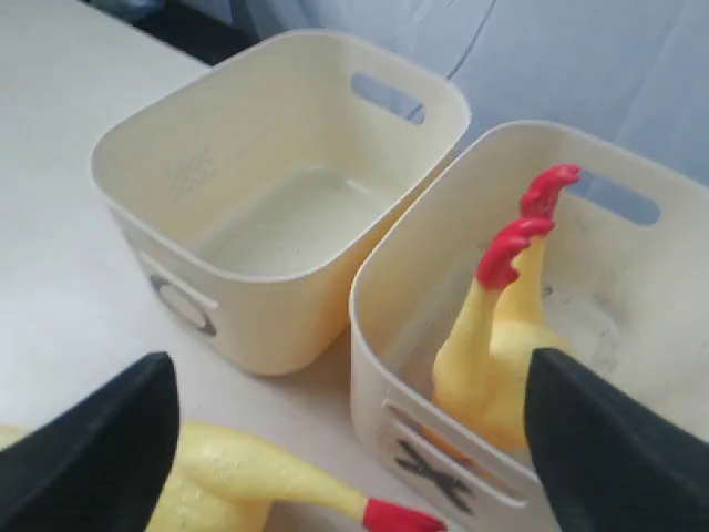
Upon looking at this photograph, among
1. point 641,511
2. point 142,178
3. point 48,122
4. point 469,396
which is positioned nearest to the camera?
point 641,511

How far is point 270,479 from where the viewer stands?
0.276 metres

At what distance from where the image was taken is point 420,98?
435 millimetres

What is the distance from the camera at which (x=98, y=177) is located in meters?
0.330

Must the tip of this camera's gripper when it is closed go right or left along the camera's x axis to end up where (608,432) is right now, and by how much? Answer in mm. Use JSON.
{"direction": "right", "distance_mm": 41}

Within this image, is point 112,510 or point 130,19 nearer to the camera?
point 112,510

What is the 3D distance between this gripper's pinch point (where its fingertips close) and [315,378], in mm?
293

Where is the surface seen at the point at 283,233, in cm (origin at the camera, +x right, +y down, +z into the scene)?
(-6.3, -0.9, 49.1)

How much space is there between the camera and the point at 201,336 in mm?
407

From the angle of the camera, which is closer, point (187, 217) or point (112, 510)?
point (112, 510)

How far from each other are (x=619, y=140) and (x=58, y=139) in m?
0.562

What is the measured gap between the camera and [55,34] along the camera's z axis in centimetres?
67.6

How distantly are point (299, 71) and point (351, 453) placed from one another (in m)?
0.307

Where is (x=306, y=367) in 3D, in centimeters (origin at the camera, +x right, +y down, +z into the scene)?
(-3.5, 9.3, 40.9)

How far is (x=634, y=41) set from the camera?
48.5 centimetres

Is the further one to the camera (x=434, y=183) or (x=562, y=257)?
(x=562, y=257)

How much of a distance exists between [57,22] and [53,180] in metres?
0.295

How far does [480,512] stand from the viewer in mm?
305

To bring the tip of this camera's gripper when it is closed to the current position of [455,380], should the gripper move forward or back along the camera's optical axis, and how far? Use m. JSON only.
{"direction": "forward", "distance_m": 0.156}

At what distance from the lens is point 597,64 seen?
51.6 cm

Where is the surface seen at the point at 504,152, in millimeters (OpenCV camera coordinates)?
(111, -67, 402)

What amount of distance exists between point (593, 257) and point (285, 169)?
28.0 cm

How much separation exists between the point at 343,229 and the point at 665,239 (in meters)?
0.254

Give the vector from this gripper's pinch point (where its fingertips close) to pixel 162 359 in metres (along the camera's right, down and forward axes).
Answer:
(-0.038, -0.008, -0.009)

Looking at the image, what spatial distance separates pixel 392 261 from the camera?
1.076 feet

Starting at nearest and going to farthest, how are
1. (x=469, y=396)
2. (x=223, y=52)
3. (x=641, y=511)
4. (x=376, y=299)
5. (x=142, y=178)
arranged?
(x=641, y=511) → (x=469, y=396) → (x=376, y=299) → (x=142, y=178) → (x=223, y=52)

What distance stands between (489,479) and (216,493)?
137mm
